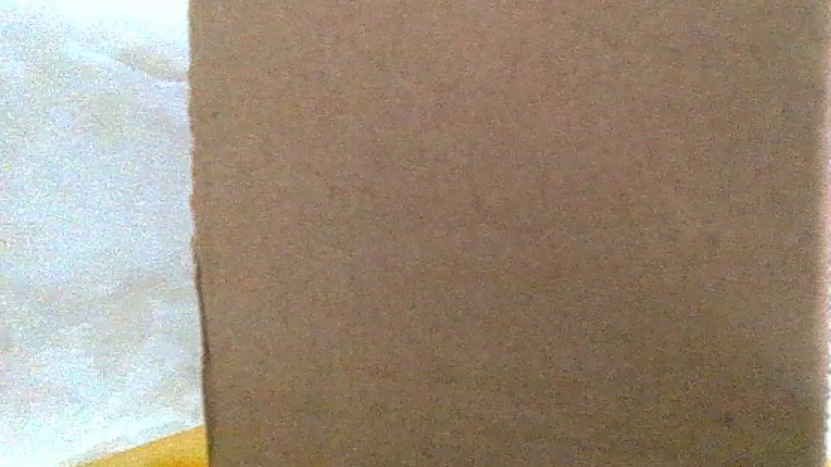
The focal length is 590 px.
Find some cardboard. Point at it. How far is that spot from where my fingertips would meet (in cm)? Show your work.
Where the fingertips would meet: at (472, 428), depth ≈ 9.4 cm
Cardboard: at (507, 193), depth ≈ 4.9 cm
Forward = object depth - fingertip depth = 4.9 - 9.4 = -4.5 cm
Right of the fingertips ≈ 0.3 cm
Down from the fingertips ≈ -3.6 cm
Distance = √(forward² + right² + down²) = √((-4.5)² + 0.3² + (-3.6)²) = 5.8 cm
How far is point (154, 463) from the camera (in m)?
0.068
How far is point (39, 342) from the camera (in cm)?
12.2
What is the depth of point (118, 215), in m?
0.133
